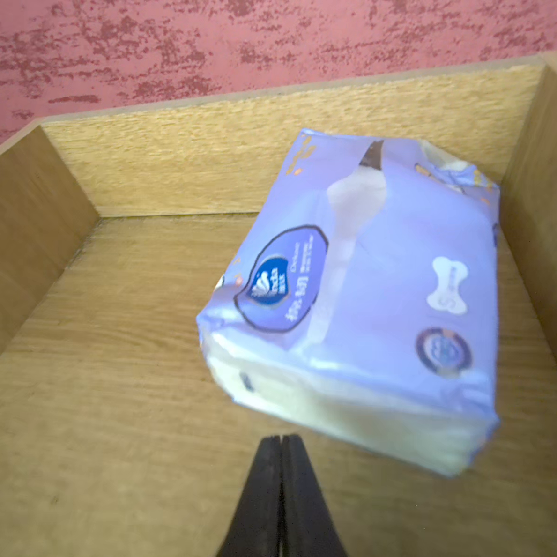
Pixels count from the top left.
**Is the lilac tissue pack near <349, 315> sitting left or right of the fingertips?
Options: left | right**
right

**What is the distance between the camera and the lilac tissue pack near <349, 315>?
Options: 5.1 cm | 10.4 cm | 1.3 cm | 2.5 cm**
10.4 cm

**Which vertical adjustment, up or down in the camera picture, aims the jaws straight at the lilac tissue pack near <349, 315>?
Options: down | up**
up

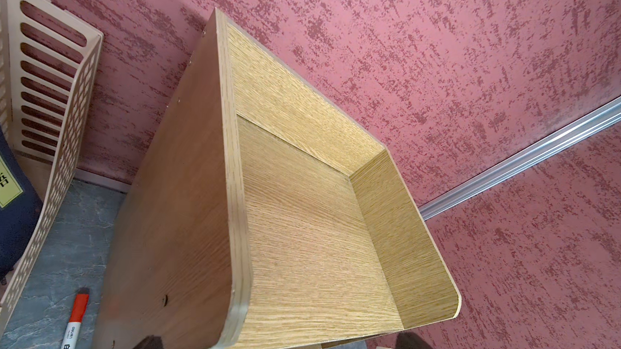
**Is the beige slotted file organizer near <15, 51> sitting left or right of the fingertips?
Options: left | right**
left

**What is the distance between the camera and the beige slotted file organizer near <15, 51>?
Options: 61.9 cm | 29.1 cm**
29.1 cm

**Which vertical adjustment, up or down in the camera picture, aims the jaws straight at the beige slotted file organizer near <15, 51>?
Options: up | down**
up

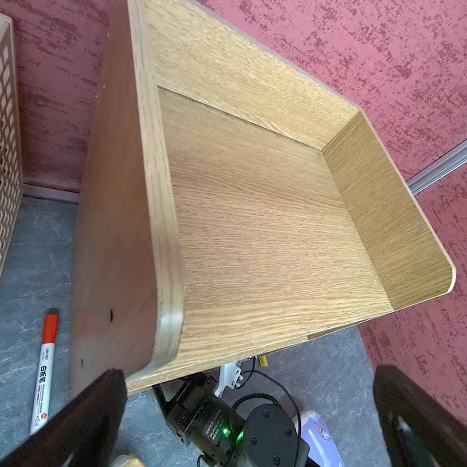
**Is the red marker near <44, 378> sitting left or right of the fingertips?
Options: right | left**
left

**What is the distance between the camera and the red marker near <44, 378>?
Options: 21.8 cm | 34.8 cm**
34.8 cm

